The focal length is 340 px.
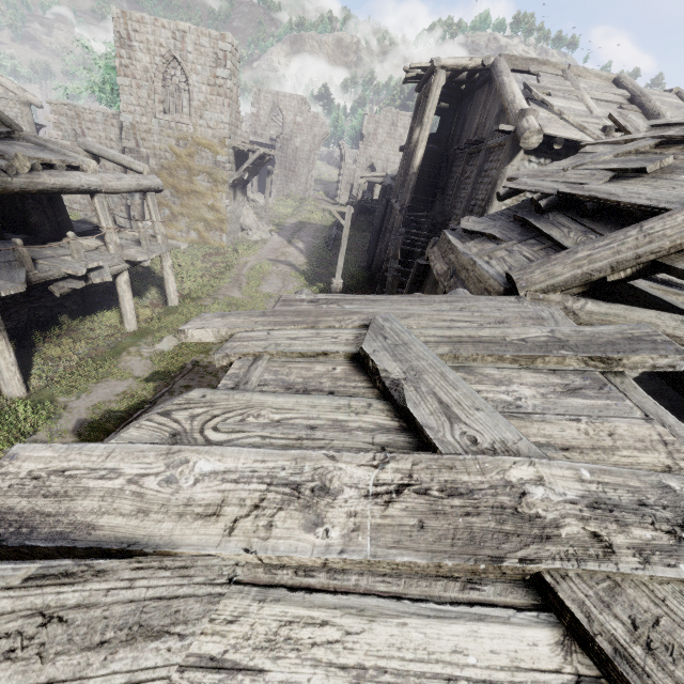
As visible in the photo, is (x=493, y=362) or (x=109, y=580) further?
(x=493, y=362)

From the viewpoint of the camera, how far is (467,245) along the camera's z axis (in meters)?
6.45

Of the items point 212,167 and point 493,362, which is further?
point 212,167

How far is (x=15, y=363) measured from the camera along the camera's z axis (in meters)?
8.41

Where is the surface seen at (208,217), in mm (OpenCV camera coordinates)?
(-8608, -8055, 22125)

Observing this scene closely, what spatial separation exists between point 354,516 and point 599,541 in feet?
2.78

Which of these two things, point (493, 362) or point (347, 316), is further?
point (347, 316)

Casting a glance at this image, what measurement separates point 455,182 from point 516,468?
16.8 metres

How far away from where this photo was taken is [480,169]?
12430 mm

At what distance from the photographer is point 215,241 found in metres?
22.8

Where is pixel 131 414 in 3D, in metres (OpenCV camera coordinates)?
(-5.24, 1.80, 8.54)

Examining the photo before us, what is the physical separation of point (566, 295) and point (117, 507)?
444cm

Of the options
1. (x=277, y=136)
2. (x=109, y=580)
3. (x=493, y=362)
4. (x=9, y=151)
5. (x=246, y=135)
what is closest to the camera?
(x=109, y=580)

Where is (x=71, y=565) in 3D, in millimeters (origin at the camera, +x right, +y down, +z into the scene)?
(-838, 692, 1058)

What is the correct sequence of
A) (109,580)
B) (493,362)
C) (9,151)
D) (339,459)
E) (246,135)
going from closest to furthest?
(109,580) → (339,459) → (493,362) → (9,151) → (246,135)

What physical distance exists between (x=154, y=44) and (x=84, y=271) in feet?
54.7

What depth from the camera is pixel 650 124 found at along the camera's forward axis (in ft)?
21.4

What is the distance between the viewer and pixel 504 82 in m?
11.7

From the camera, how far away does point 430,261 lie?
7699 mm

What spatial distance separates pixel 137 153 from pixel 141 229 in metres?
12.1

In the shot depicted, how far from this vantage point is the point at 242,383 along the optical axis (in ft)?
7.43

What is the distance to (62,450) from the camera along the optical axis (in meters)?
1.67

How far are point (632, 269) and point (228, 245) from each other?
76.7 feet
